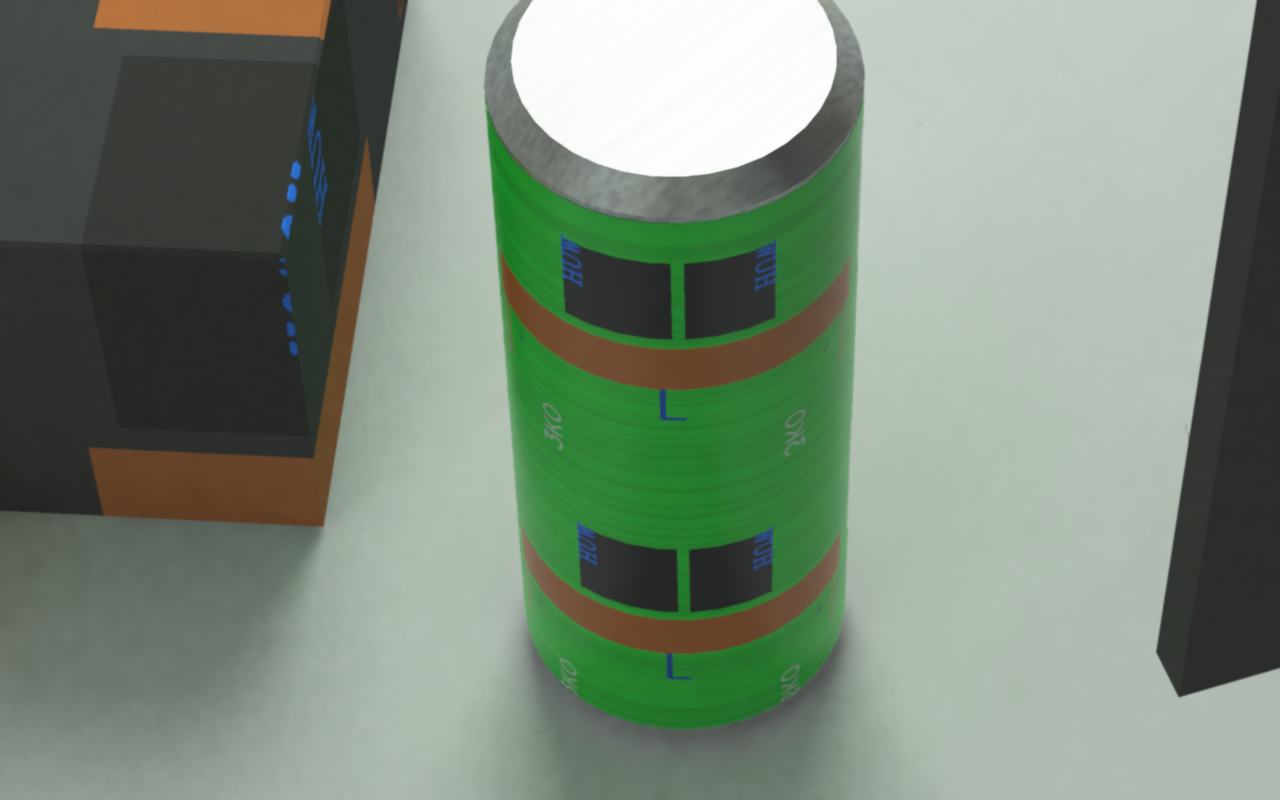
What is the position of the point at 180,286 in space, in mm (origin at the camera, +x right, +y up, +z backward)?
(-72, 18, -585)

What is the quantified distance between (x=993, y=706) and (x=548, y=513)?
87 millimetres

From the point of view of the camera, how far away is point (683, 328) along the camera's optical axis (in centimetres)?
52.1

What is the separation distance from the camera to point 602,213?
0.51 metres

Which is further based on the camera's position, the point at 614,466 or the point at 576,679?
the point at 576,679

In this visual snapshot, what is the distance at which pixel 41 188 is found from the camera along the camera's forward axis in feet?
1.93

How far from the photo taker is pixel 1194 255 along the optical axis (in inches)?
26.28

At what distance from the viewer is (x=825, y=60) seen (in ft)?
1.69

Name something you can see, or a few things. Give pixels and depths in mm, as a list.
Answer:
- can (679, 342): 524 mm

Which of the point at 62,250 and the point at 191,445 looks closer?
the point at 62,250

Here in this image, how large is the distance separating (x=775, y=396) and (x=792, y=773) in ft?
0.28

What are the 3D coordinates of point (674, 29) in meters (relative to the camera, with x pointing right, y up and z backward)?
(0.005, 0.052, -0.519)

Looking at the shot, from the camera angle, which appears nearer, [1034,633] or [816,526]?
[816,526]

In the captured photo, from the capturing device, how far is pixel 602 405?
539 mm

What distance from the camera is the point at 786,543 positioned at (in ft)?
1.87

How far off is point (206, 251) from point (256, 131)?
0.084 ft

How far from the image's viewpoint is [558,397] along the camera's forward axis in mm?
545

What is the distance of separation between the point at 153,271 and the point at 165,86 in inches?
1.39
